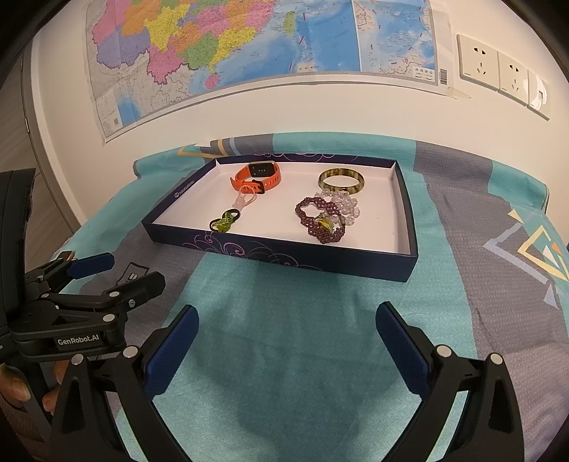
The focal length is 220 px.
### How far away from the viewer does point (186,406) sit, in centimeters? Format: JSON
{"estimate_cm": 10.8}

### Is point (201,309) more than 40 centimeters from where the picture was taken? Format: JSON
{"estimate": false}

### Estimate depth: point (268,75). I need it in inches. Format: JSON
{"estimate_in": 11.7}

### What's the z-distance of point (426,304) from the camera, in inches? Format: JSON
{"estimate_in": 5.6}

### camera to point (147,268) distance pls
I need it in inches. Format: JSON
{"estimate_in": 8.4}

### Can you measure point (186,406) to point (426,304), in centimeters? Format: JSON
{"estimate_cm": 19.3}

